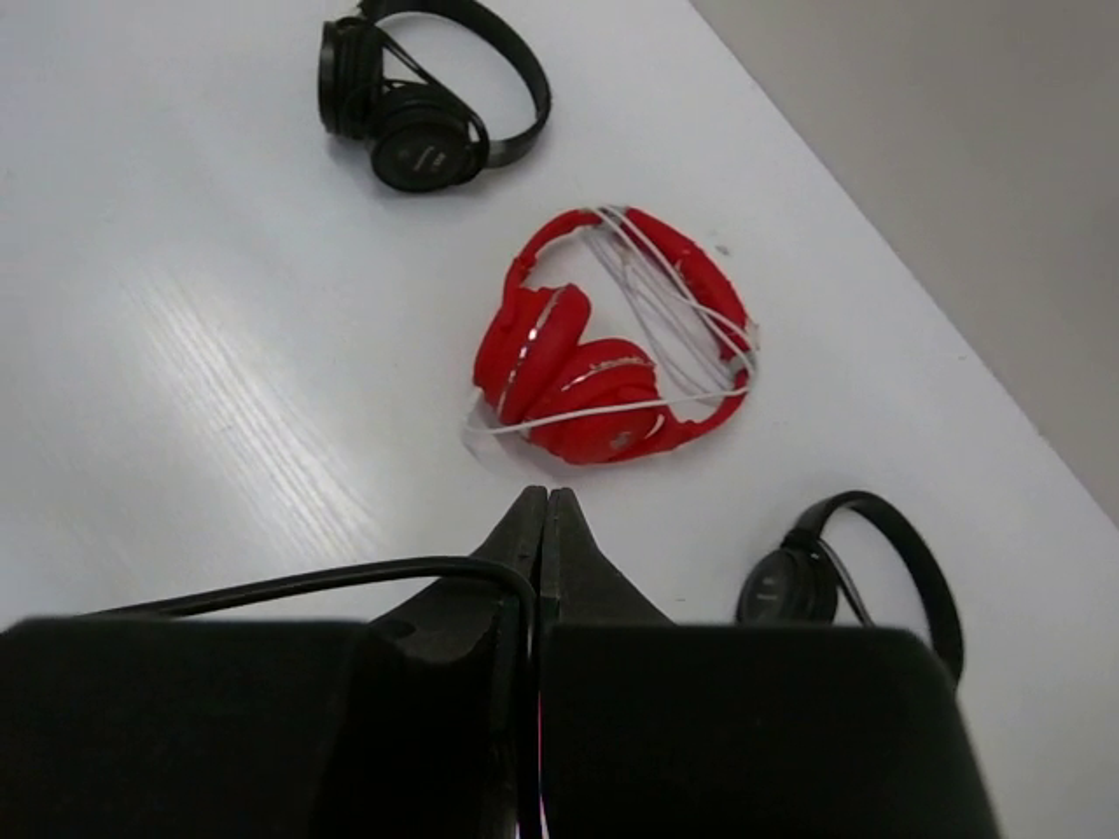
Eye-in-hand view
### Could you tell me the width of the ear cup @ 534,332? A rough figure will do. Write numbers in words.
two inches

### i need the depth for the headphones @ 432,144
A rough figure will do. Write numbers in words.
seventeen inches

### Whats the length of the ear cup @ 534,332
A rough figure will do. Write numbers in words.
three inches

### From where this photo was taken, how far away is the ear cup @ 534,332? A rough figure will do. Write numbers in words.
fifteen inches

